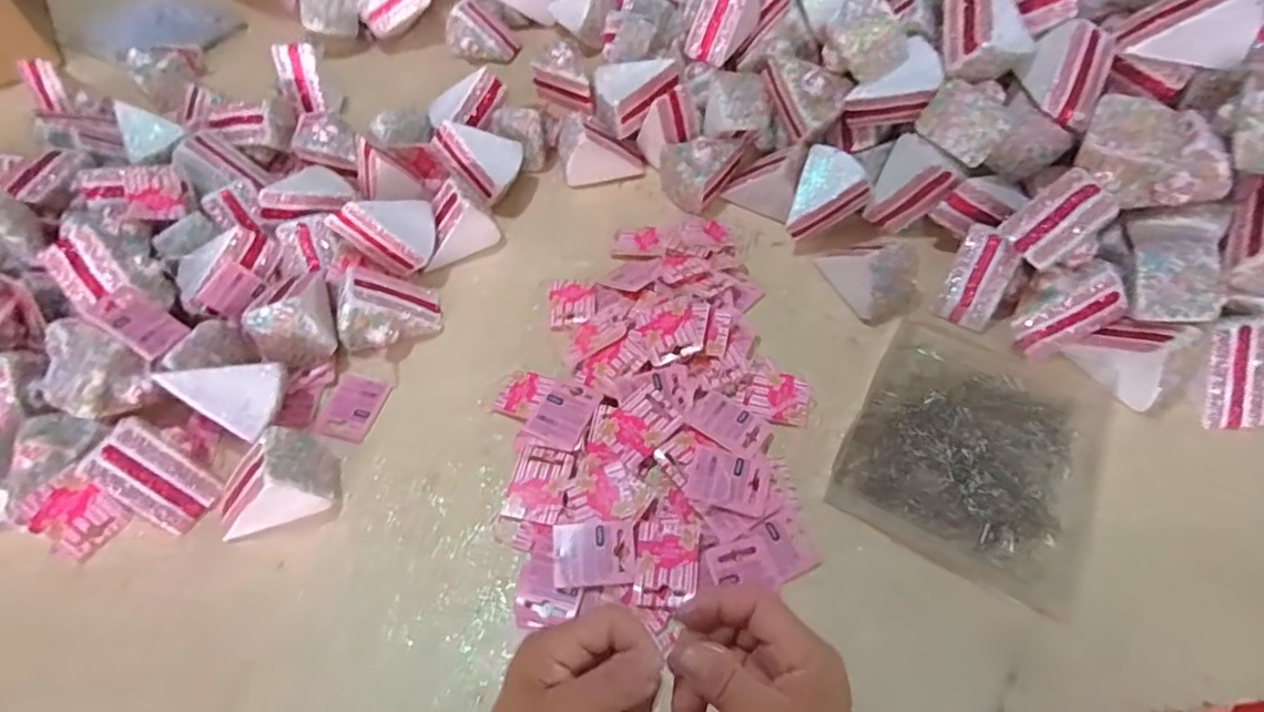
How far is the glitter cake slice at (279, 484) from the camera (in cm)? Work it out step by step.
Edges: (223, 493), (341, 493)
True span ≈ 9.1 cm
Span in the image = 341 - 223 = 118 px
Focal length ≈ 650 px
Depth = focal length · true span / span in the image = 650 · 9.1 / 118 = 50.1 cm
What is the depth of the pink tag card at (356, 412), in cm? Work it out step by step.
Edges: (367, 376), (335, 438)
True span ≈ 6.2 cm
Span in the image = √((367 - 335)² + (438 - 376)²) = 70 px
Depth = focal length · true span / span in the image = 650 · 6.2 / 70 = 57.6 cm
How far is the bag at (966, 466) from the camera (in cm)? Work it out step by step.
Edges: (849, 425), (1090, 533)
True span ≈ 21.5 cm
Span in the image = √((1090 - 849)² + (533 - 425)²) = 264 px
Depth = focal length · true span / span in the image = 650 · 21.5 / 264 = 52.9 cm
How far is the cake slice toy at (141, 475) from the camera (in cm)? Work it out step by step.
Edges: (103, 439), (203, 515)
True span ≈ 9.9 cm
Span in the image = √((203 - 103)² + (515 - 439)²) = 126 px
Depth = focal length · true span / span in the image = 650 · 9.9 / 126 = 51.1 cm
